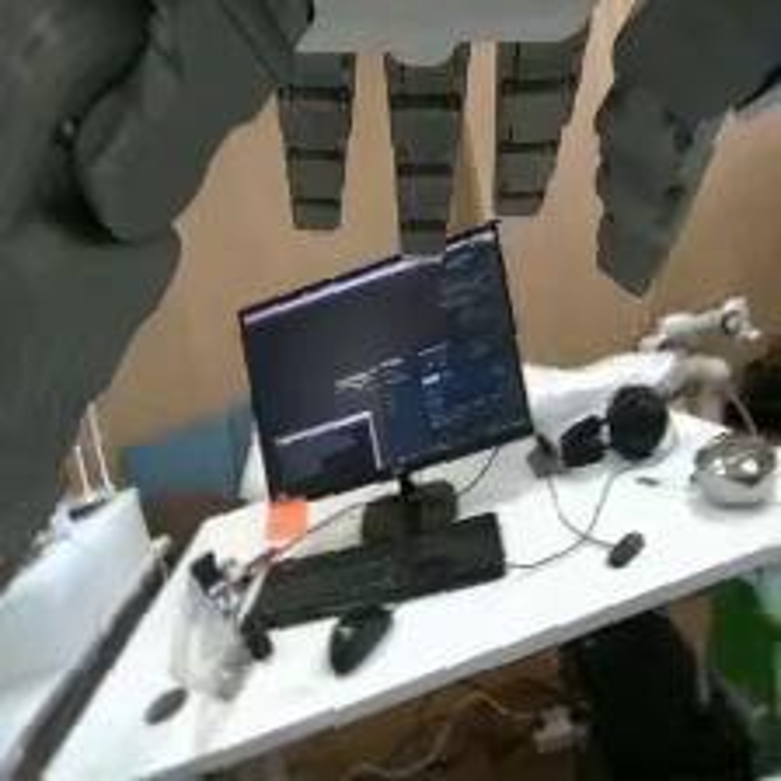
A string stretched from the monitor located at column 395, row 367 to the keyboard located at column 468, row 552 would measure 311 millimetres.
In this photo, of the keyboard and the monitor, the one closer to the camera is the keyboard.
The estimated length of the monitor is 529 millimetres.
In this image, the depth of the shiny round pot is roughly 713 millimetres.
